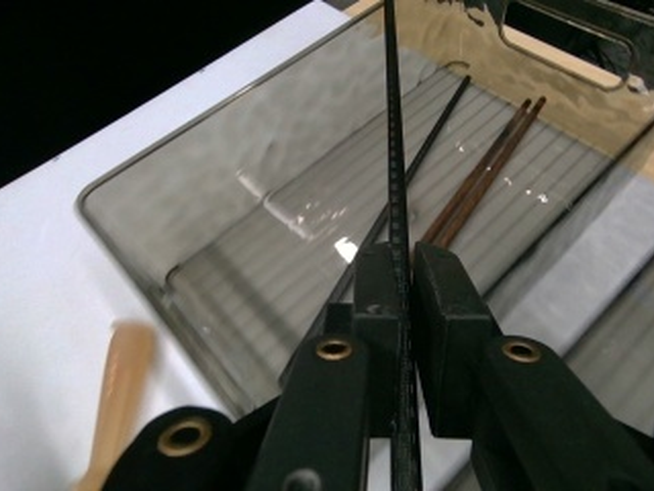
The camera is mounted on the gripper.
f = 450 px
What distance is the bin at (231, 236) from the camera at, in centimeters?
26.8 cm

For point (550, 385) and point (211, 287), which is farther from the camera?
point (211, 287)

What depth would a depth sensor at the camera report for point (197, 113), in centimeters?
33.3 cm

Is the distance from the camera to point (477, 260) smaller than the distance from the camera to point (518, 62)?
yes

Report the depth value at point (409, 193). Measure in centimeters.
26.3 cm

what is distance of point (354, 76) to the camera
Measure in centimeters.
26.8 cm

